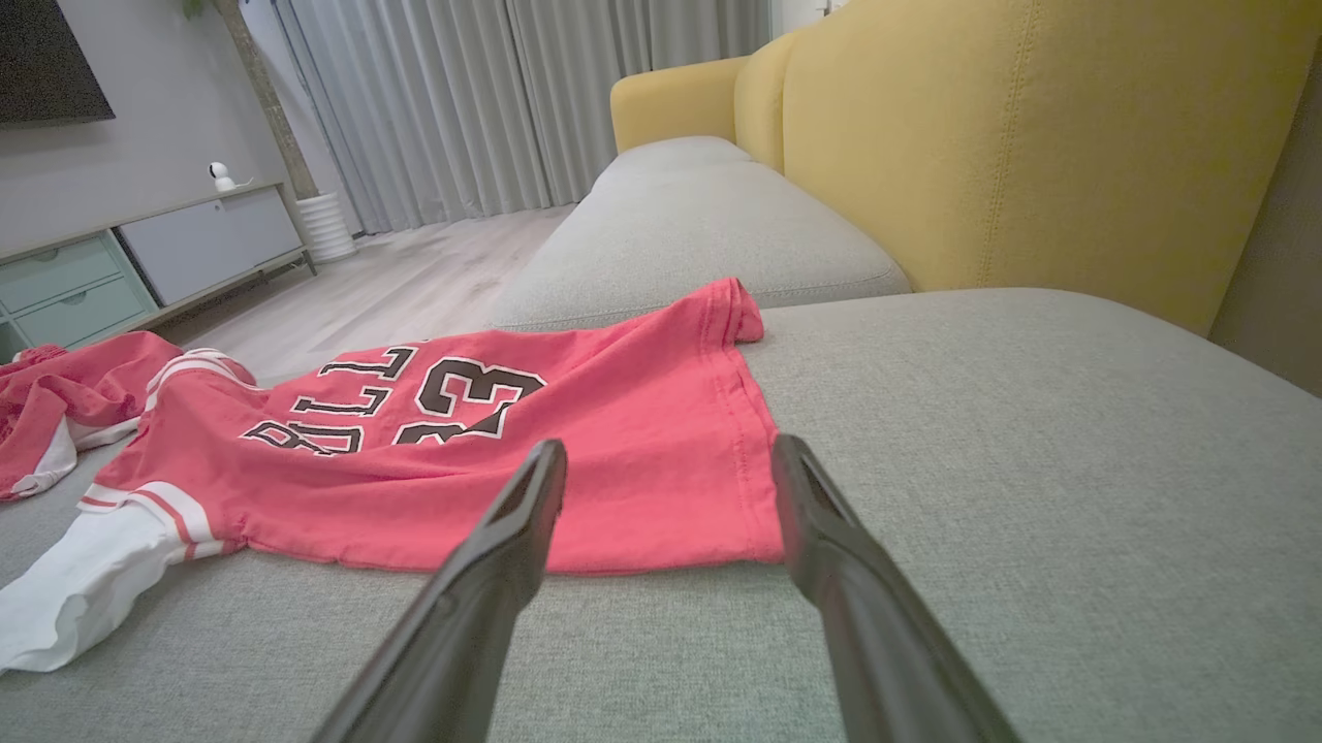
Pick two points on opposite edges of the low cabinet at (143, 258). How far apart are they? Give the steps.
True size ≈ 37.7 cm
Endpoints: (134, 218), (158, 319)
Apparent size = √((158 − 134)² + (319 − 218)²) = 104 px
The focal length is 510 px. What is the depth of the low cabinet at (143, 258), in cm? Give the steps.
Depth = focal length × true size ÷ apparent size = 510 × 37.7 ÷ 104 = 184.9 cm
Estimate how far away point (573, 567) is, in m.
0.209
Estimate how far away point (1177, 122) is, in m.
0.441
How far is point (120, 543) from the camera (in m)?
0.228
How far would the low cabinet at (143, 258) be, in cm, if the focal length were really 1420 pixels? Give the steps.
Depth = focal length × true size ÷ apparent size = 1420 × 37.7 ÷ 104 = 514.8 cm
